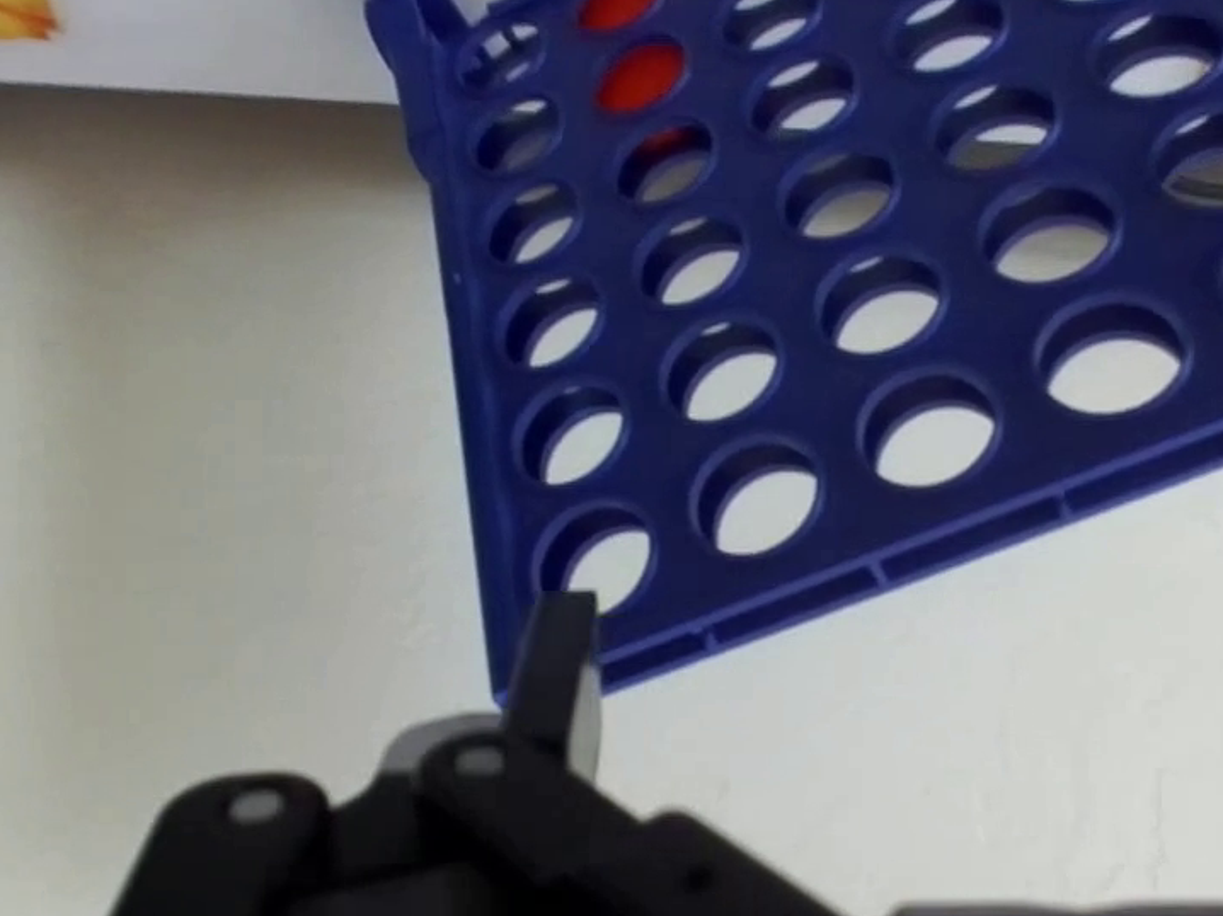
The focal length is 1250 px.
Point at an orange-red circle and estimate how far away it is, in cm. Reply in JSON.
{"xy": [641, 79], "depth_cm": 30.5}
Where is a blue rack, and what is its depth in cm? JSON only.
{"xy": [913, 62], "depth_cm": 28.2}
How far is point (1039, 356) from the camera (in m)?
0.23
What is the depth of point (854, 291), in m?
0.26
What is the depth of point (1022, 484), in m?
0.22
